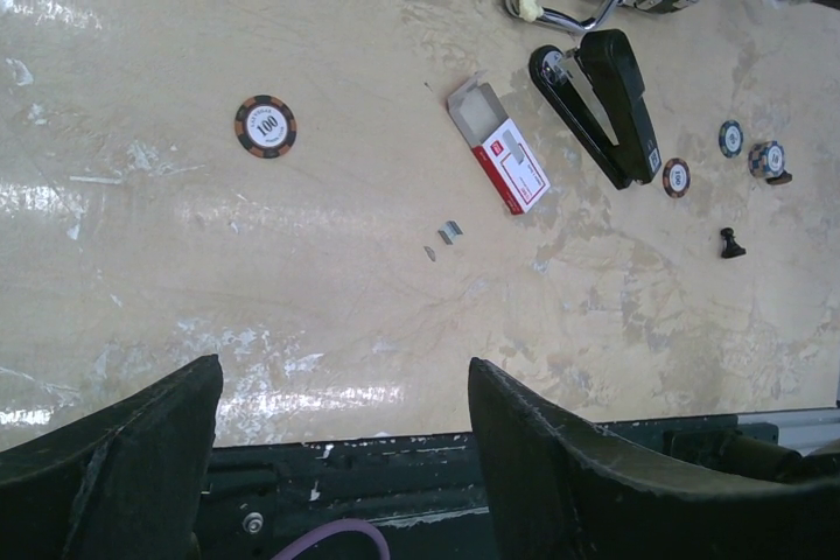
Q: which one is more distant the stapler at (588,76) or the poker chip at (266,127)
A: The stapler
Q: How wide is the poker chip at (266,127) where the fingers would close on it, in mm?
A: 40mm
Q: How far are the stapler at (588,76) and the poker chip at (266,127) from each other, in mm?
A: 256mm
